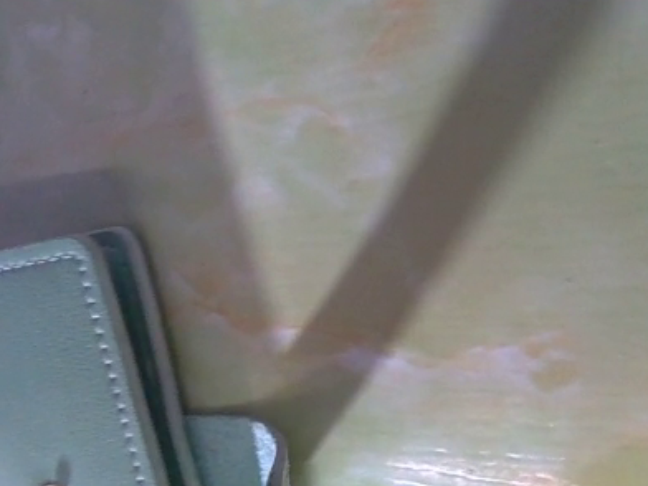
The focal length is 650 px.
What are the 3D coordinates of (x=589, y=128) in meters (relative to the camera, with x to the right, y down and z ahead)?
(0.036, -0.016, 0.086)

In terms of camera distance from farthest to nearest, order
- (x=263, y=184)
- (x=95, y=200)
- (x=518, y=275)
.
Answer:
(x=95, y=200)
(x=263, y=184)
(x=518, y=275)

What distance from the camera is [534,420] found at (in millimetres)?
99

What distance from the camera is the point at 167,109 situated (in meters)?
0.123

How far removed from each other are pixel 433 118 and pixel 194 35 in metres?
0.047

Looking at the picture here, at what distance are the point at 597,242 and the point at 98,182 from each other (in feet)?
0.321

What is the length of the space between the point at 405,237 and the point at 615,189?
33 mm

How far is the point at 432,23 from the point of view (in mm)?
95

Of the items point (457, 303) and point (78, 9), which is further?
point (78, 9)

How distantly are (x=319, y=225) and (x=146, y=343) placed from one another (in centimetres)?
4.4

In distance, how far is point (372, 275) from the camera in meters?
0.108

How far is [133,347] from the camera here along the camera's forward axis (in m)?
0.128

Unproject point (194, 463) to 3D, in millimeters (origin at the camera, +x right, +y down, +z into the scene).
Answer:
(-26, 45, 132)

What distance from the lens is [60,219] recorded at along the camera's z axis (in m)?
0.145

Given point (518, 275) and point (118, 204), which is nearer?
point (518, 275)

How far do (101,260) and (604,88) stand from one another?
0.090 meters

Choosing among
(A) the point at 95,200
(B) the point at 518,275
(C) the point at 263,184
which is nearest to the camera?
(B) the point at 518,275

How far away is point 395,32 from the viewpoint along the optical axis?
98 mm

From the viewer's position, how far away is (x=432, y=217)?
10.1cm

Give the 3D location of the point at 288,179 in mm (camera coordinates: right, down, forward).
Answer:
(-6, -11, 113)

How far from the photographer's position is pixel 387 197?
104 mm

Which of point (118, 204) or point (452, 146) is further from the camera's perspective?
point (118, 204)
